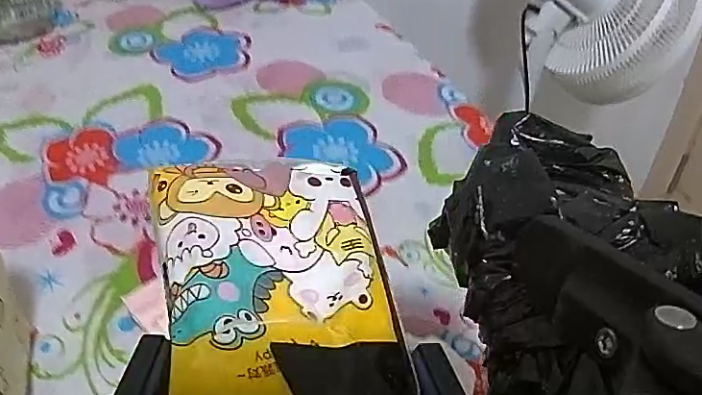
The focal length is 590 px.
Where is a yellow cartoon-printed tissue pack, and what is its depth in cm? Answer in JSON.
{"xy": [293, 376], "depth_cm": 10.0}
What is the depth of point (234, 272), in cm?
11.4
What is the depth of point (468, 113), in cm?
42.0
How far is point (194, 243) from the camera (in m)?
0.119
